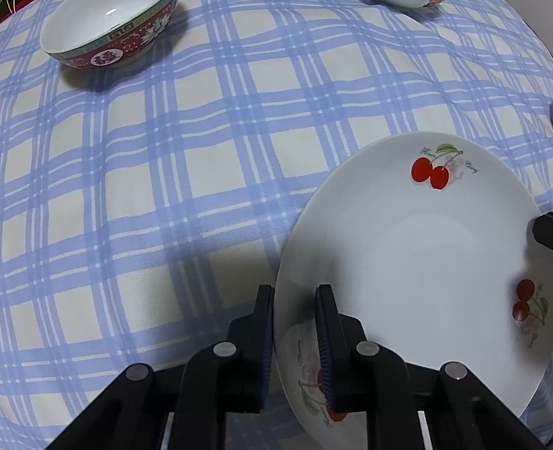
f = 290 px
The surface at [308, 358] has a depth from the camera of 11 cm.
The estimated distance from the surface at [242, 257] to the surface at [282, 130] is 8 cm.
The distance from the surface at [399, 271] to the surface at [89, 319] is 17 cm.
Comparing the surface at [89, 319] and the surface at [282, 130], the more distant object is the surface at [282, 130].
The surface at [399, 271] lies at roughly 15 cm from the camera.
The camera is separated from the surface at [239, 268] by 14 cm.
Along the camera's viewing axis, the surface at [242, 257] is 14 cm out.
